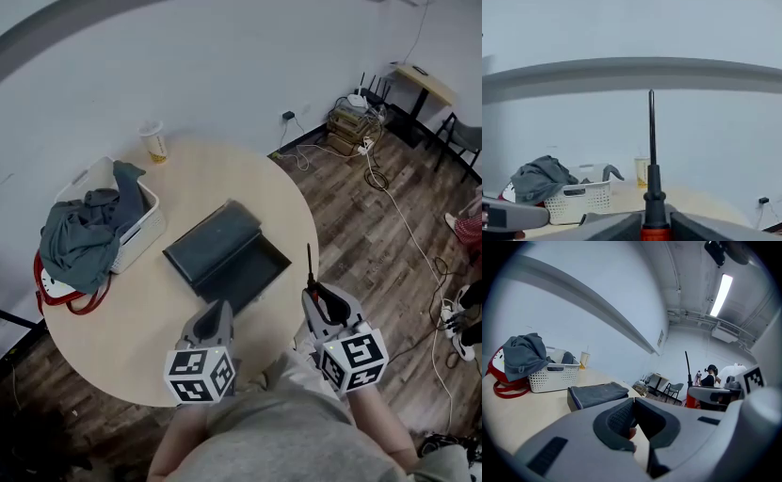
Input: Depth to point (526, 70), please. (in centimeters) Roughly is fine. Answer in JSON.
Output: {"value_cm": 95}
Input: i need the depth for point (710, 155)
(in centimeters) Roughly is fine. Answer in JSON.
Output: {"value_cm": 103}
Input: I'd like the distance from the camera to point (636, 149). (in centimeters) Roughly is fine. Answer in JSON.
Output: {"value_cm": 103}
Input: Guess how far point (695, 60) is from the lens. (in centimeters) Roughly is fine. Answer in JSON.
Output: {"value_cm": 95}
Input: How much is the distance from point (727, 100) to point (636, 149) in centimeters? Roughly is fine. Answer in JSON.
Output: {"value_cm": 75}
